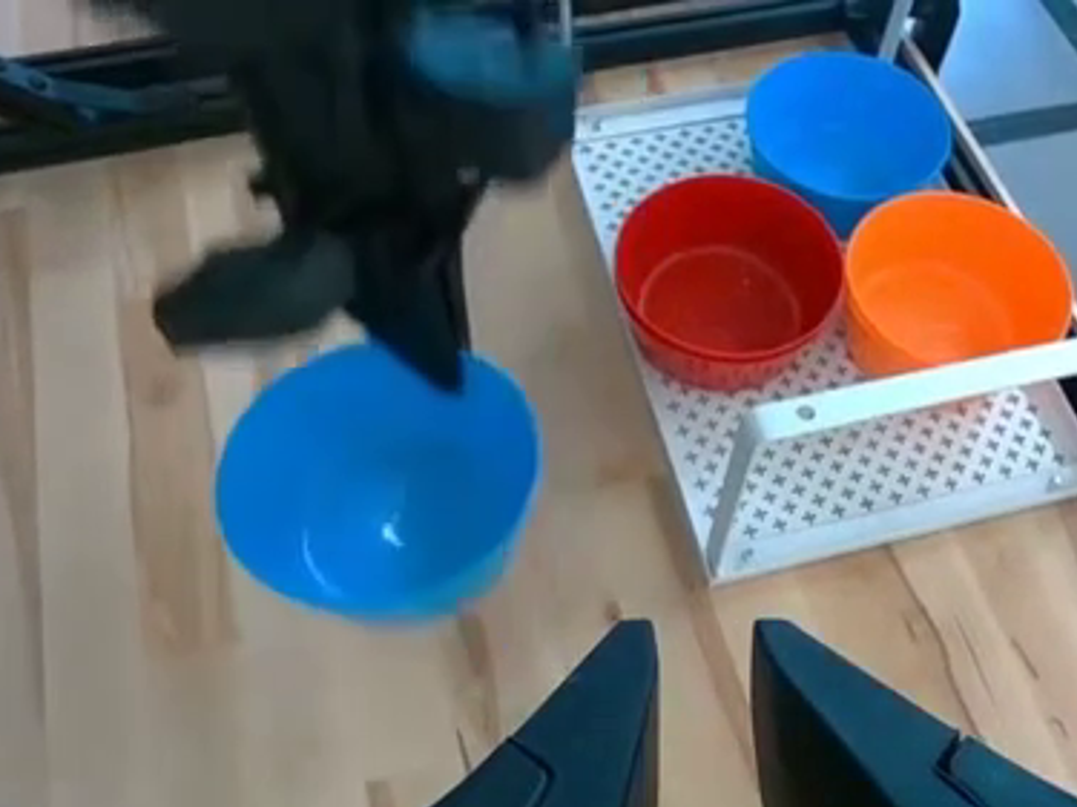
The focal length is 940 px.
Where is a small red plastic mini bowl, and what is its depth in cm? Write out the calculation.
Position in the image: (728, 245)
Endpoints: (616, 282), (842, 282)
Span in pixels = 842 − 616 = 226 px
Physical span ≈ 11.9 cm
Depth = focal length × physical span / span in pixels = 940 × 11.9 / 226 = 49.5 cm
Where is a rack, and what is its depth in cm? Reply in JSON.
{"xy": [828, 460], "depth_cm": 49.1}
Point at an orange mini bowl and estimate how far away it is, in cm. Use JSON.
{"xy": [957, 271], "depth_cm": 52.9}
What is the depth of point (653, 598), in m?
0.455
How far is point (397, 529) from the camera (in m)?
0.380
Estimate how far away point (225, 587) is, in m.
0.446
